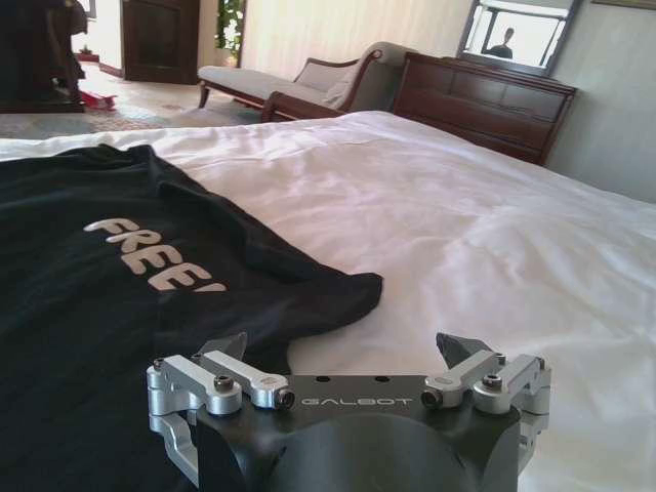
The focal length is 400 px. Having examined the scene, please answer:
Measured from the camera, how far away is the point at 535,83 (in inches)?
98.73

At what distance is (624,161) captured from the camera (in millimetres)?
2740

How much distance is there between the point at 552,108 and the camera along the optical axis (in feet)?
8.184

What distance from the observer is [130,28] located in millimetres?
4218

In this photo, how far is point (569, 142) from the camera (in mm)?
2890

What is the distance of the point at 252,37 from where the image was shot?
13.800 feet

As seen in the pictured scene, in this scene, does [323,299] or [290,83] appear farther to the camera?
[290,83]

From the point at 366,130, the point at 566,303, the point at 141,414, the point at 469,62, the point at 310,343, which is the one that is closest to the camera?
the point at 141,414

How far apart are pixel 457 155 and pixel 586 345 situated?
796mm

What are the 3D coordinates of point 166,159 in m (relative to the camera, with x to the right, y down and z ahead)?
(-0.263, -0.151, 0.669)

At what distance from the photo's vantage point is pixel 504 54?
9.623ft

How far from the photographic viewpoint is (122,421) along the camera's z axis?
0.815 ft

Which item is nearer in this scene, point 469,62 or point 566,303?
point 566,303

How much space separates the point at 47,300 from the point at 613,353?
55.8 centimetres

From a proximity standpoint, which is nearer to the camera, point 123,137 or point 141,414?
point 141,414

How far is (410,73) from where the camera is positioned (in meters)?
2.920

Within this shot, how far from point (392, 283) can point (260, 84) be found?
11.215 ft

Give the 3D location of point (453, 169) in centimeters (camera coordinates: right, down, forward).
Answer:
(31.3, -19.2, 96.4)

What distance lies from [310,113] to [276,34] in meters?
2.805

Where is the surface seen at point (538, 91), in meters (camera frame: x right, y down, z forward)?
(1.358, -0.996, 2.512)

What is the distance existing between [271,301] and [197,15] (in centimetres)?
532.9

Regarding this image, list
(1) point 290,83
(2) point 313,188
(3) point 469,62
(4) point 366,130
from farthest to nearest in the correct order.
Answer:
(1) point 290,83
(3) point 469,62
(4) point 366,130
(2) point 313,188

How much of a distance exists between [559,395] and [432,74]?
2.888 meters
